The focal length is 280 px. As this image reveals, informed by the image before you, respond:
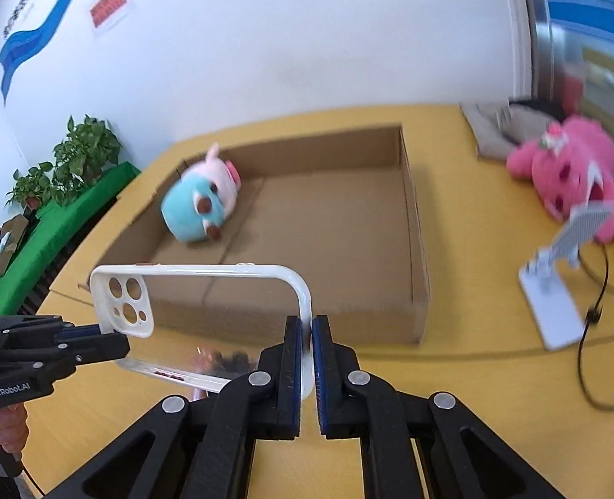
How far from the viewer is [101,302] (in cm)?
14.9

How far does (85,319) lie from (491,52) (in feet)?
3.809

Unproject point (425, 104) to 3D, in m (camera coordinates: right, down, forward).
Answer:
(0.358, -0.437, 0.700)

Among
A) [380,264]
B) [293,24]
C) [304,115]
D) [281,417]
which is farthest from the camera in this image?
[304,115]

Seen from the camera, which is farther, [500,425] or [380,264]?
[380,264]

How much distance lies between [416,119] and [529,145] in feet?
1.113

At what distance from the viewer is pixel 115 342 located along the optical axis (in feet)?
0.476

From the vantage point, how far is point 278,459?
185 mm

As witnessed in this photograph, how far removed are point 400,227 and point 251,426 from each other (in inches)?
12.55

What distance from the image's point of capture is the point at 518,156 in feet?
1.126

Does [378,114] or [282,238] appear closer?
[282,238]

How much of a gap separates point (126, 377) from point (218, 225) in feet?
0.867

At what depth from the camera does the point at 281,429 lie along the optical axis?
0.212 feet

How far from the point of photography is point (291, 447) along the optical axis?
0.192m

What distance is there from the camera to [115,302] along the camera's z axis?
0.154 meters

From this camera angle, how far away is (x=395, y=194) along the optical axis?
1.295 ft

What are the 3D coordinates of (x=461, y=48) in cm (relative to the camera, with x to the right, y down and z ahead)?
(44.1, -57.0, 53.6)

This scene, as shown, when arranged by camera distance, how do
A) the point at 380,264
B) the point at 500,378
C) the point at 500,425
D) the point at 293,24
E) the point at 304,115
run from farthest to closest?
the point at 304,115 → the point at 293,24 → the point at 380,264 → the point at 500,378 → the point at 500,425

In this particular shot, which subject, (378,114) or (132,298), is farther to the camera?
(378,114)

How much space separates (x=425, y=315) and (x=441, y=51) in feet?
2.537

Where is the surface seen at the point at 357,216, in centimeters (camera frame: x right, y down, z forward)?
(7.0, -4.5, 37.7)

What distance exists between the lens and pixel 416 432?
0.063 m

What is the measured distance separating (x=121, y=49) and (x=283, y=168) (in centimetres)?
96.1
